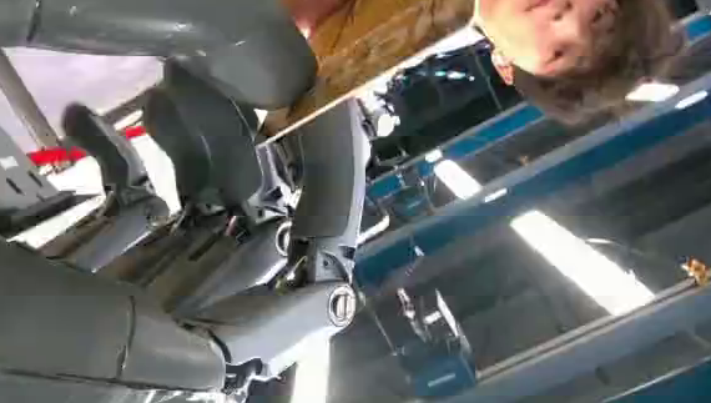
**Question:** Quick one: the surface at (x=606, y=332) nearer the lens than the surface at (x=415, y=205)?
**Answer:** Yep

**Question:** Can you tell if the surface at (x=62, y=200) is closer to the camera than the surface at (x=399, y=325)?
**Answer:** Yep

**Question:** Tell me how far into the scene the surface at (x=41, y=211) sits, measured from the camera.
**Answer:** Looking through the camera, the surface at (x=41, y=211) is about 1.25 metres away.

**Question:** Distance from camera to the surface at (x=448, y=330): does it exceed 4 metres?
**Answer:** Nope

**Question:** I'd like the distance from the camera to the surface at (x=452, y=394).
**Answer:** The range from the camera to the surface at (x=452, y=394) is 2.44 metres.

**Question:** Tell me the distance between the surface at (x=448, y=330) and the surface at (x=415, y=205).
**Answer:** The real-world distance between the surface at (x=448, y=330) and the surface at (x=415, y=205) is approximately 2.75 metres.

